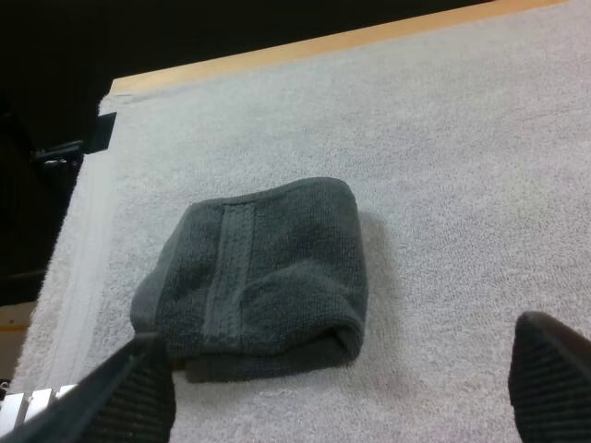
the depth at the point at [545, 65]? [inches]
21.7
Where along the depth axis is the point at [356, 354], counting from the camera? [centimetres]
34.8
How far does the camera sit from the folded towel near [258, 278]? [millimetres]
374
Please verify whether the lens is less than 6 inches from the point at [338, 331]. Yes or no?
no
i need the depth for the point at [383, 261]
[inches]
15.9
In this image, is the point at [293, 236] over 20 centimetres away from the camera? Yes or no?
yes
